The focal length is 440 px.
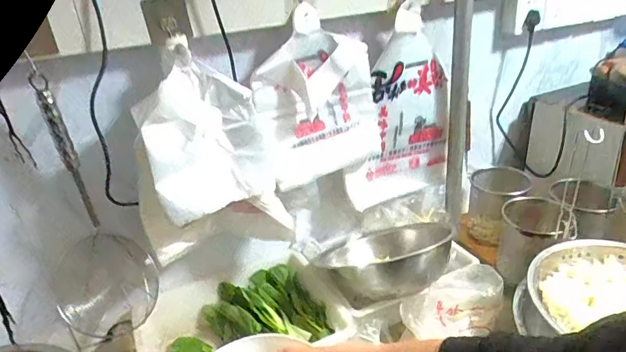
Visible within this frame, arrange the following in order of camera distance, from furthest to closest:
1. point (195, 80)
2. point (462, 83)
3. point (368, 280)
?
point (462, 83)
point (368, 280)
point (195, 80)

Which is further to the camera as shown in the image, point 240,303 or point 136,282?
point 240,303

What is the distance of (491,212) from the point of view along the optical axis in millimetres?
1105

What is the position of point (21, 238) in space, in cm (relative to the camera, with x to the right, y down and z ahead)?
(-48.3, 10.3, 73.5)

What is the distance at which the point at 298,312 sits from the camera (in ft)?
2.965

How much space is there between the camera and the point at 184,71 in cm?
65.7

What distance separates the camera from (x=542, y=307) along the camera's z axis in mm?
733

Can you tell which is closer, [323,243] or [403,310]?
[403,310]

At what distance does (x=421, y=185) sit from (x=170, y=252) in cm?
55.9

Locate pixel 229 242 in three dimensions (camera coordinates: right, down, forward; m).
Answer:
(-0.168, 0.134, 0.892)

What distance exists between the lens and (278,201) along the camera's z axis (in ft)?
2.598

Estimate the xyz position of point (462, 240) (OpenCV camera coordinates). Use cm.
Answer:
(36.5, 15.7, 108.1)

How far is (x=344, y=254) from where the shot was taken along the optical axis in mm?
929

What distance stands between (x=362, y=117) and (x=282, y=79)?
6.96 inches

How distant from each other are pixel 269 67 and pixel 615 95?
711mm

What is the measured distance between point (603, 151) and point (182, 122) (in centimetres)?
79.4

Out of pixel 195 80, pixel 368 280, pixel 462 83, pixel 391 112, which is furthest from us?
pixel 462 83

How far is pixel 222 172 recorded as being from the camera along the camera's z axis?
0.720 m

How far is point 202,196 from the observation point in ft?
2.306

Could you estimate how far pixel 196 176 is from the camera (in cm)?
69.7

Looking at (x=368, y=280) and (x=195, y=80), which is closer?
(x=195, y=80)

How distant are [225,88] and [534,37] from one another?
72.9 cm

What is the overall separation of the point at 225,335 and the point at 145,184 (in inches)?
15.93
